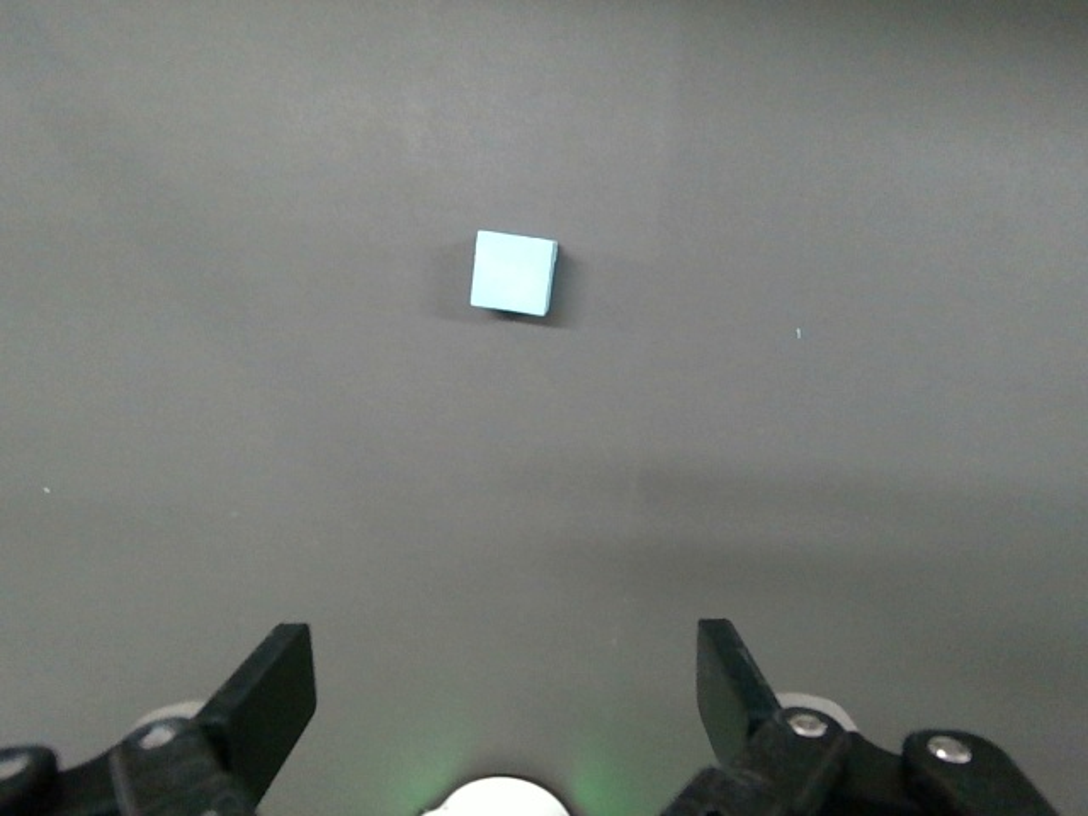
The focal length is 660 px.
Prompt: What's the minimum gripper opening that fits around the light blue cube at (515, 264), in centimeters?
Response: Just about 6.2 cm.

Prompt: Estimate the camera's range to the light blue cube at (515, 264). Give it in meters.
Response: Somewhere near 0.516 m.

